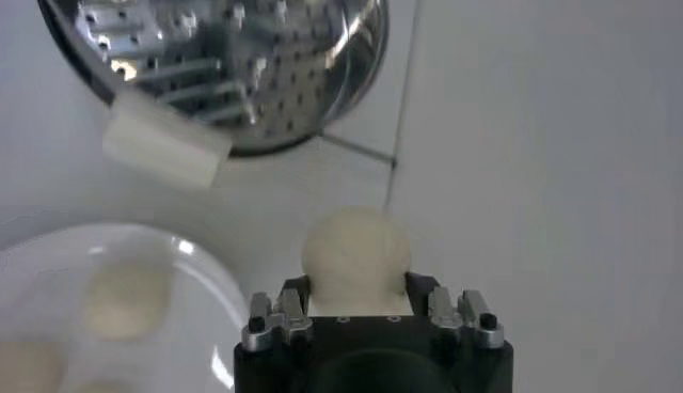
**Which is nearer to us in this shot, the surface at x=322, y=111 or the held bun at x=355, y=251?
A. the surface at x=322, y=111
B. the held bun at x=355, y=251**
B

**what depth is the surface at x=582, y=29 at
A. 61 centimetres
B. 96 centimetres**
B

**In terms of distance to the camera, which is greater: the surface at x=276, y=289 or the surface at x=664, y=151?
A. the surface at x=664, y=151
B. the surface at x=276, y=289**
A

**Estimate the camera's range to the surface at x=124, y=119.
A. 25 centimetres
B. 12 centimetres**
A

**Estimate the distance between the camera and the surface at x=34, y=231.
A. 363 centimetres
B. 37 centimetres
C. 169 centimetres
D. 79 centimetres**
B

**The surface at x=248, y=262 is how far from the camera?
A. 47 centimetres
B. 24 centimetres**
A

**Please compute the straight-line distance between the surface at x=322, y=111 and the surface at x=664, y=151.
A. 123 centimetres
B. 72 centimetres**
A

